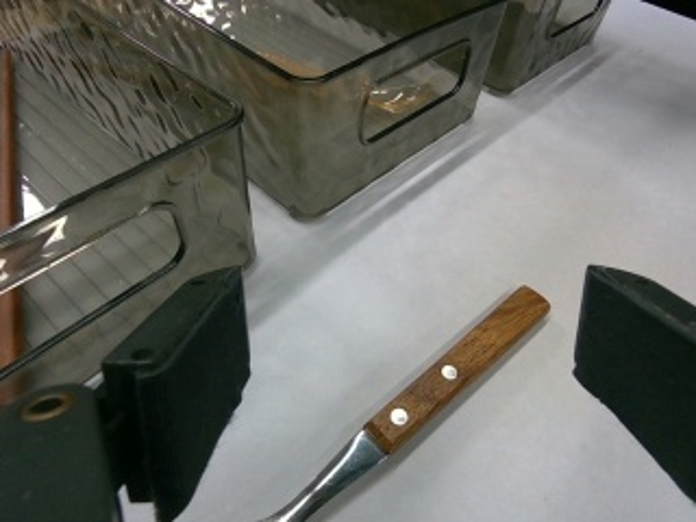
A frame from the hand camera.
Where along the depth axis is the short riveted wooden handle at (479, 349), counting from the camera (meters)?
Depth: 0.184 meters.
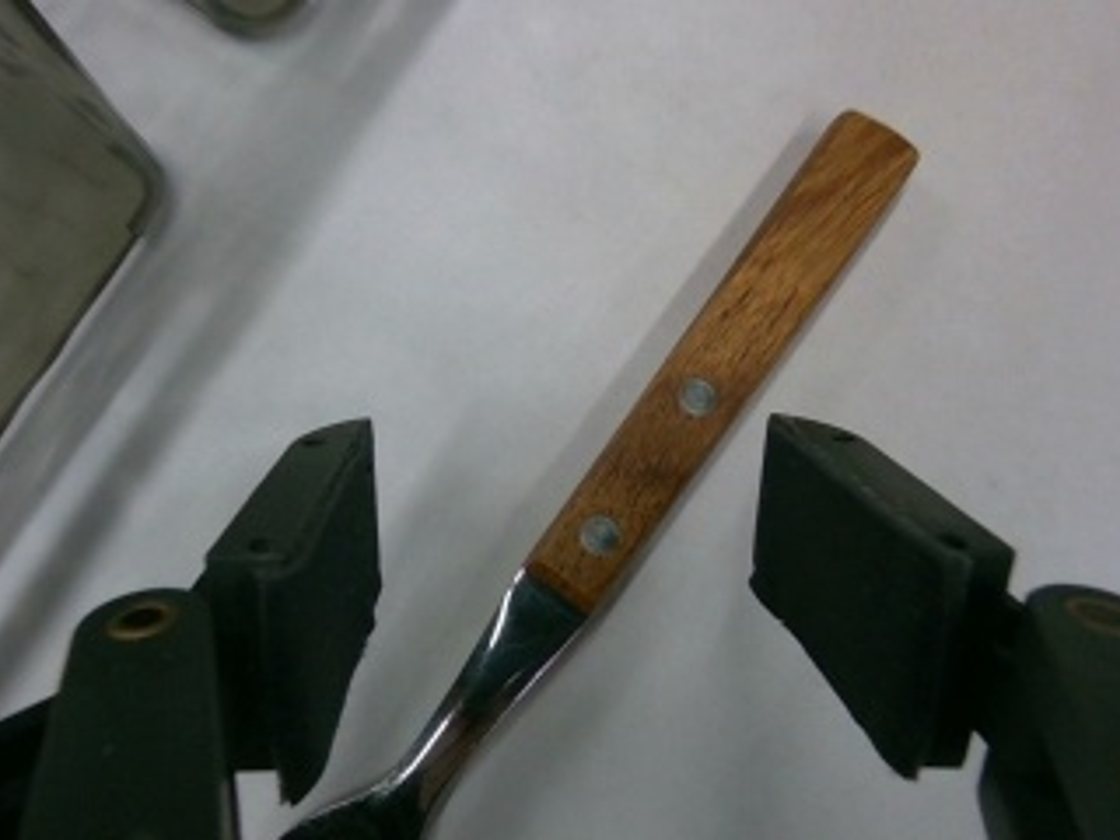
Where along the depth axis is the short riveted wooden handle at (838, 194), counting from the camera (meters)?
Depth: 0.127 meters.
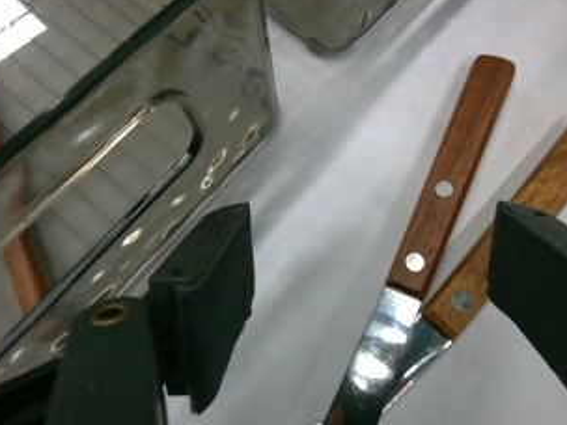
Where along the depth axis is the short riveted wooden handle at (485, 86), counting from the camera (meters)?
Depth: 0.150 meters.
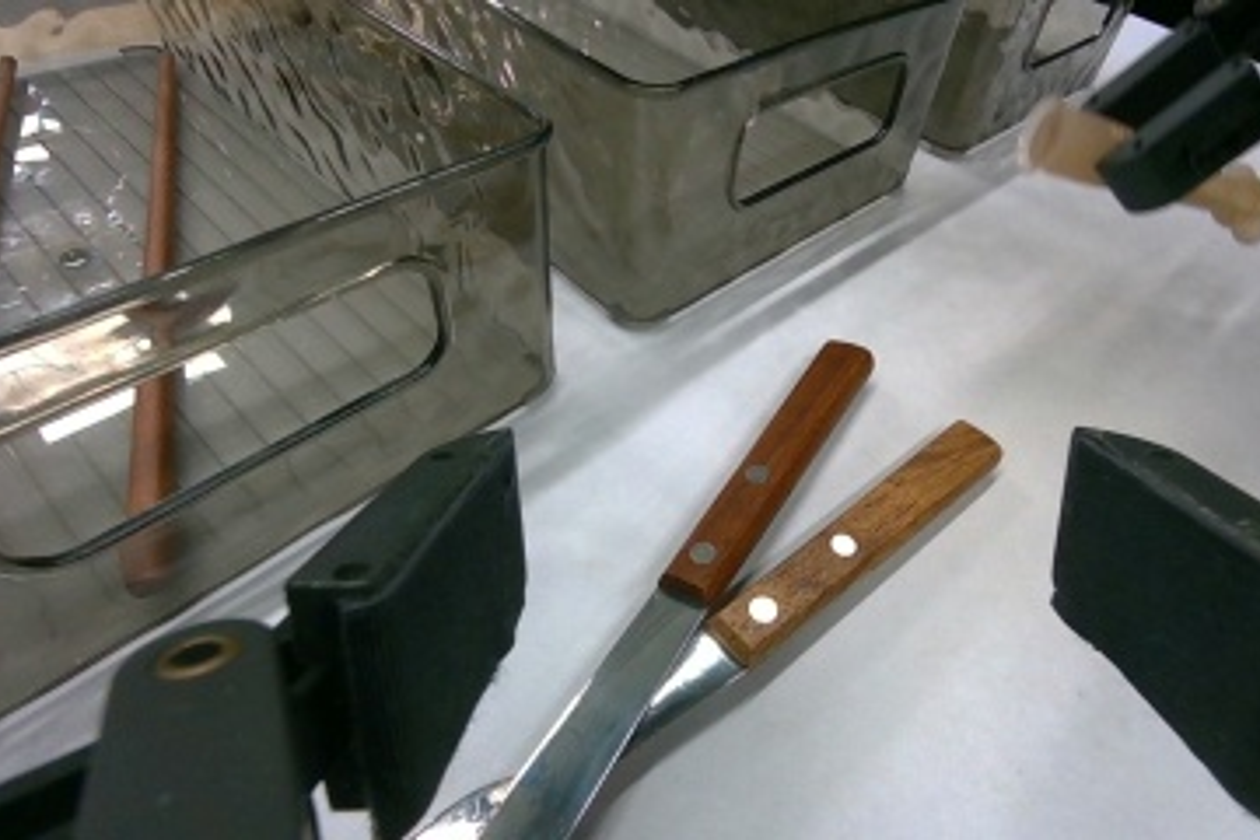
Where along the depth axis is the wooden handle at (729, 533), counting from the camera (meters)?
Depth: 0.172 meters.
